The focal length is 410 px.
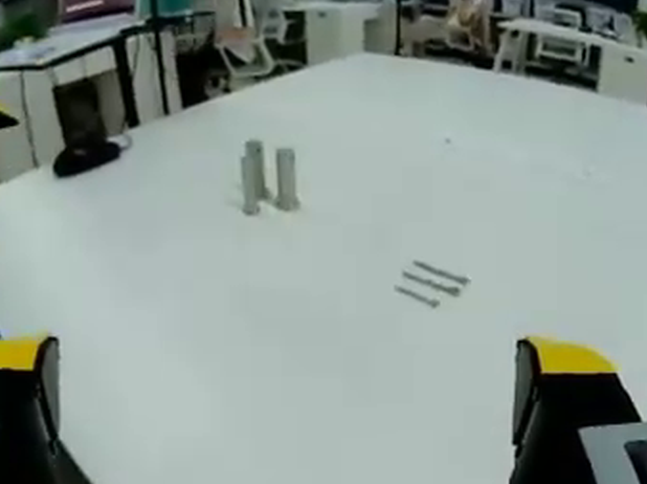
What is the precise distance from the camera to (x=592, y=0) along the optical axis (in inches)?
135.21

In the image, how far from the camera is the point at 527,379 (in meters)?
0.083

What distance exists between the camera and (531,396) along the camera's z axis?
78 mm

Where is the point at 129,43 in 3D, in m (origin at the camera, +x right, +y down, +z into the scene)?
(-1.030, -1.037, 1.790)

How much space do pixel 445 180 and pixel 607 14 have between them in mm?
5023

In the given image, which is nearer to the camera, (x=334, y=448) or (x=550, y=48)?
(x=334, y=448)

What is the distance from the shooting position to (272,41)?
3.598 metres

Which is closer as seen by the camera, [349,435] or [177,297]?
[349,435]

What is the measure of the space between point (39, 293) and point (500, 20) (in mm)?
5385

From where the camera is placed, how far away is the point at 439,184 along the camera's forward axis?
47.3 cm

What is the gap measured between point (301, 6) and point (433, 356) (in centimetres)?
404.3

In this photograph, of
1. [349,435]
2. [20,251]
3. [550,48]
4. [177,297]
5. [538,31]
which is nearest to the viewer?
[349,435]

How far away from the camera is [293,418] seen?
0.233 meters

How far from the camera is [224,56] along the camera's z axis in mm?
2256

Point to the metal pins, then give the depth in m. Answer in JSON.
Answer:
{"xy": [286, 178], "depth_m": 0.409}

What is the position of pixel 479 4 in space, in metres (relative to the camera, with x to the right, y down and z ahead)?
(1.737, -2.386, 3.525)

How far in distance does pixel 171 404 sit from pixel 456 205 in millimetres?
342

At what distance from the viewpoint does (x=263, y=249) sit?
37.2 cm
